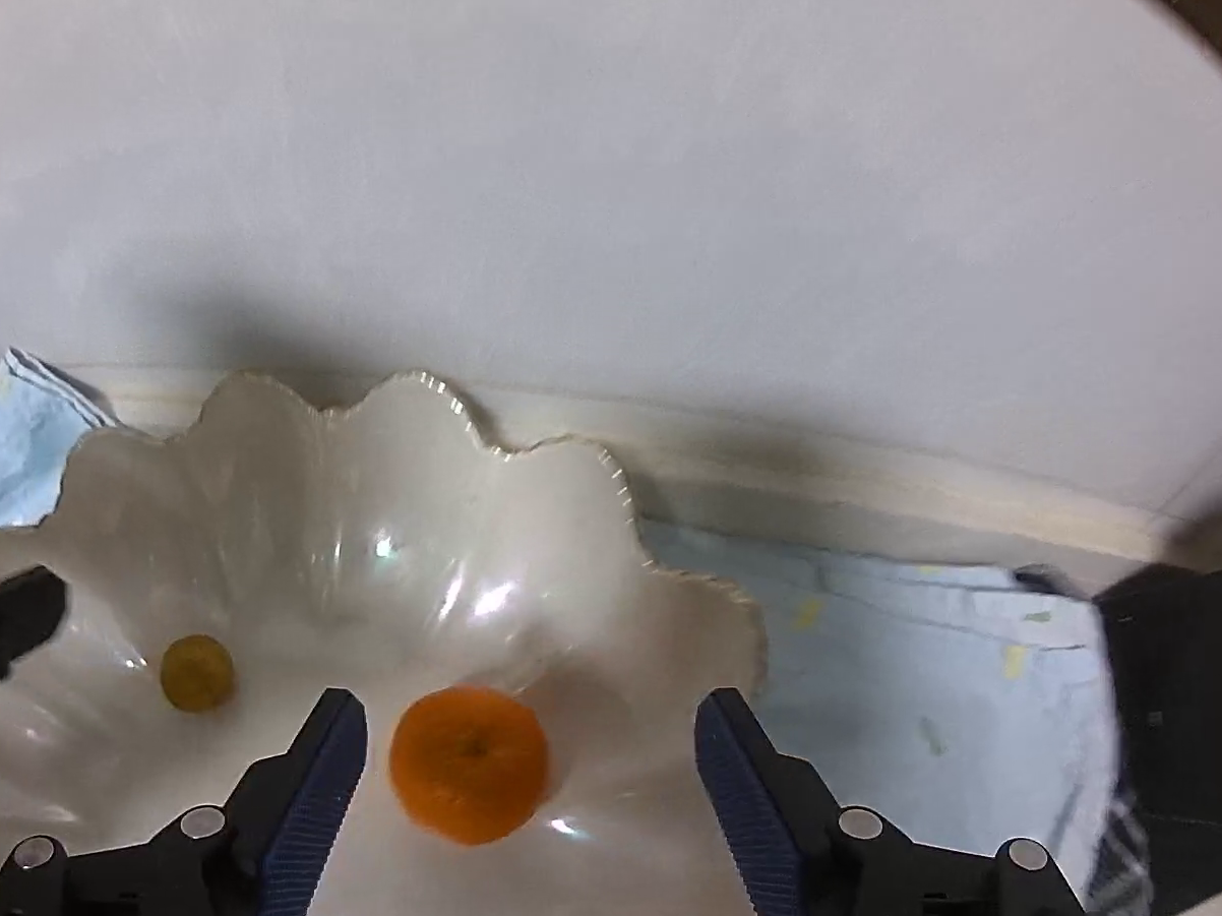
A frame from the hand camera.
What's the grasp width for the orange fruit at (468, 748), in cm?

5

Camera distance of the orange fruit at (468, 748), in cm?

16

